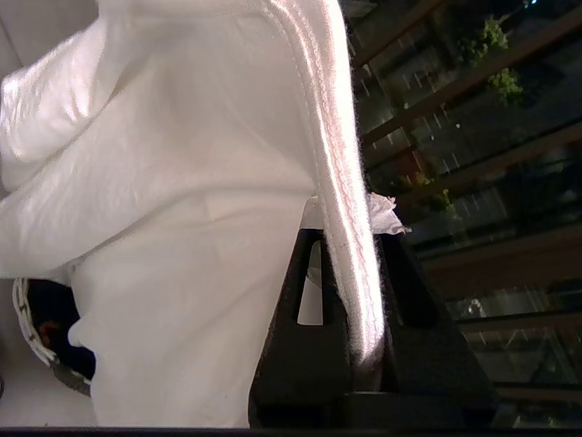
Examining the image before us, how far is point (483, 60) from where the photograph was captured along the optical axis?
0.58 m

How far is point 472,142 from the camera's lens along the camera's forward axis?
627 mm

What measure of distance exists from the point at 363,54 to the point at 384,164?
8.07 inches

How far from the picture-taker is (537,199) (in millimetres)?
580

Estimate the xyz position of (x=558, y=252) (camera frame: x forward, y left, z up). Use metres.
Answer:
(0.552, -0.395, -0.051)

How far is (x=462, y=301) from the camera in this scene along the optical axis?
0.70 m

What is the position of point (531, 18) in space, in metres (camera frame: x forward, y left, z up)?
(0.535, -0.343, 0.284)

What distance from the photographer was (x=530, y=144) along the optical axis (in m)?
0.56

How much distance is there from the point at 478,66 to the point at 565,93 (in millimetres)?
131

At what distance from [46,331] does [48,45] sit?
74.0cm

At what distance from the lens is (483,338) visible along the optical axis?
2.200ft

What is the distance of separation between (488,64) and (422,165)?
0.19m

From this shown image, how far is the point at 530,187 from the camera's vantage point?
583 millimetres

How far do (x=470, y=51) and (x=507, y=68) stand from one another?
66 mm

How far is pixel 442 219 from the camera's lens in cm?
69.7

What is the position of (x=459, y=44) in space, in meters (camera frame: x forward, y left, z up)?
(0.607, -0.267, 0.277)

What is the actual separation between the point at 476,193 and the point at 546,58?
22.1 centimetres

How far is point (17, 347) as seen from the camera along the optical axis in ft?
2.17
